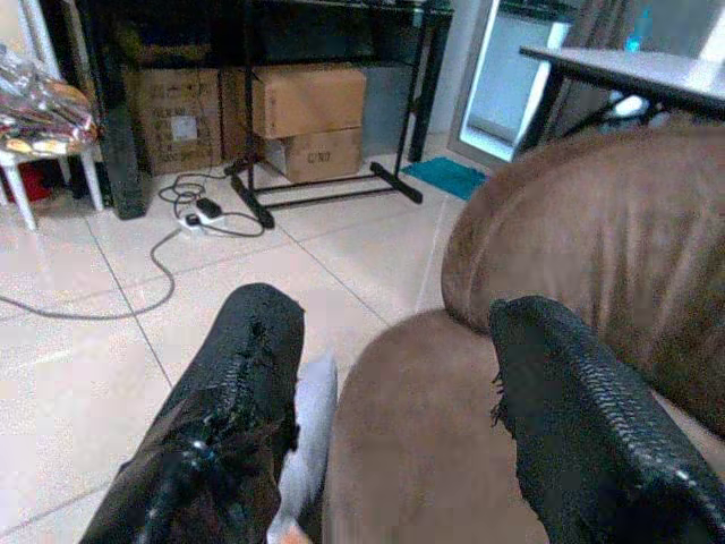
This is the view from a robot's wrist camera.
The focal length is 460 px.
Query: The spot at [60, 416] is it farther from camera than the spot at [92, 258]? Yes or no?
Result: No.
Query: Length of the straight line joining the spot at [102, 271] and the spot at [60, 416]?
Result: Roughly 48.5 cm.
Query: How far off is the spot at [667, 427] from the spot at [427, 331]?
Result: Roughly 62.5 cm.
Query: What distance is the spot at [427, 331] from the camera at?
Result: Roughly 68.0 cm.
